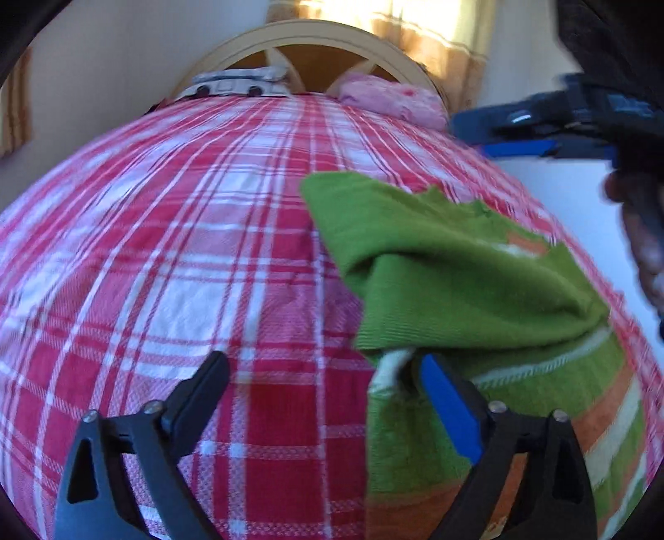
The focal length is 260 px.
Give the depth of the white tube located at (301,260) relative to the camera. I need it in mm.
Not found.
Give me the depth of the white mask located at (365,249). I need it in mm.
Not in view.
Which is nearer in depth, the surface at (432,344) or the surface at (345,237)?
The surface at (432,344).
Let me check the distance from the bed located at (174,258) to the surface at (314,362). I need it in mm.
117 mm.
